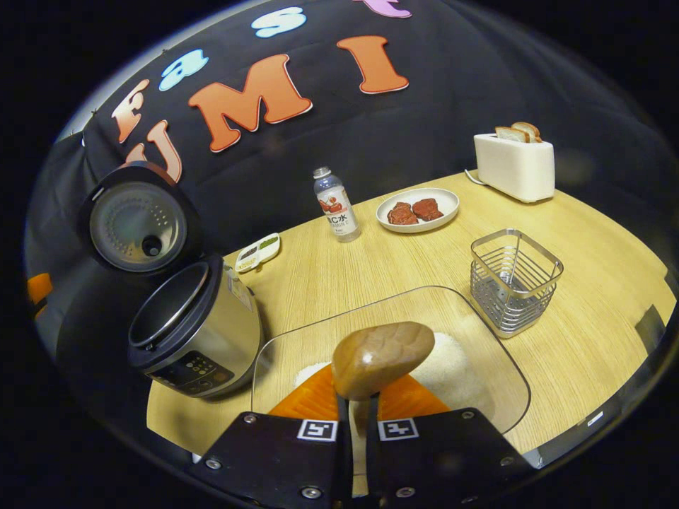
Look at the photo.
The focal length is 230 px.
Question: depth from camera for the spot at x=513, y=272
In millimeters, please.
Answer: ~246mm

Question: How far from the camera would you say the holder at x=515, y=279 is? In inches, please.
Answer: ~9.6in

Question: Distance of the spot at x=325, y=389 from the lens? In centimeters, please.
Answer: ~9.8cm

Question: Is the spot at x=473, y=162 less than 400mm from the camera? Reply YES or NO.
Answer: NO

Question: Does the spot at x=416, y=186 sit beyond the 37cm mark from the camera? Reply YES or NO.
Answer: YES

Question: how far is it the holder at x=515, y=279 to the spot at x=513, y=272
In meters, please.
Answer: ~0.012m

